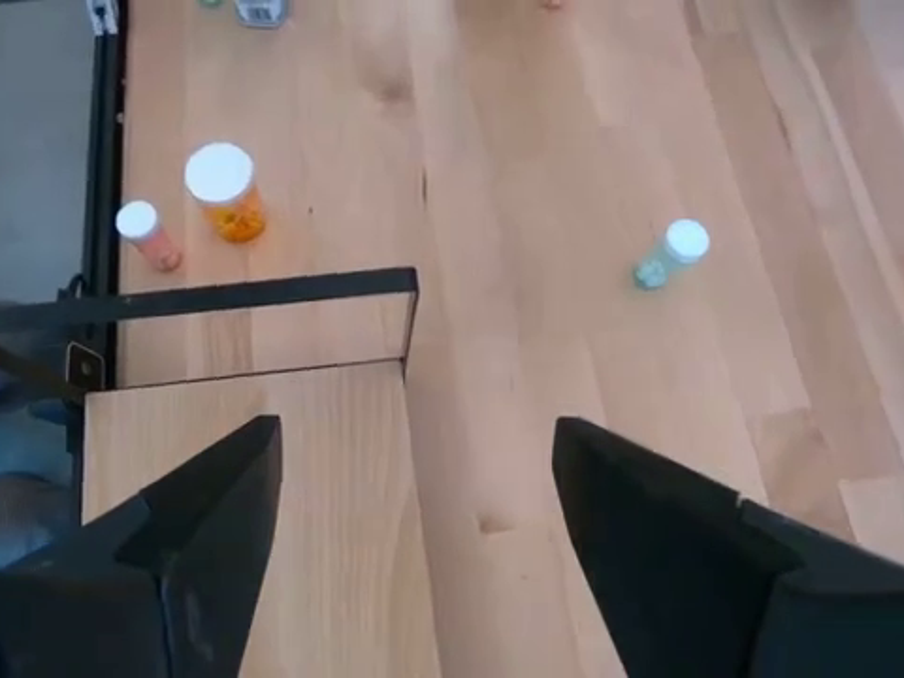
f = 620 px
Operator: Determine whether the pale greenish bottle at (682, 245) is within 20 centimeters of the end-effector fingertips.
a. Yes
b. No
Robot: b
